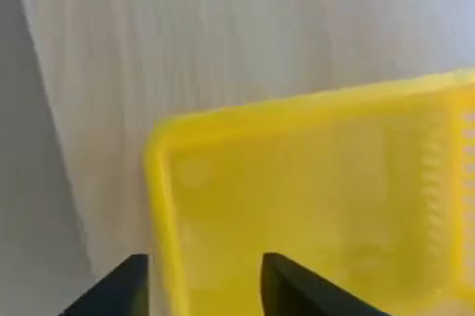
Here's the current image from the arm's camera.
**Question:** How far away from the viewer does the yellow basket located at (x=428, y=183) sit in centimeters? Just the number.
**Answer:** 22.7

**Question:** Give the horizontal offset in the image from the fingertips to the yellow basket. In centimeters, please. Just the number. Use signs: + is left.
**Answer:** -11.5

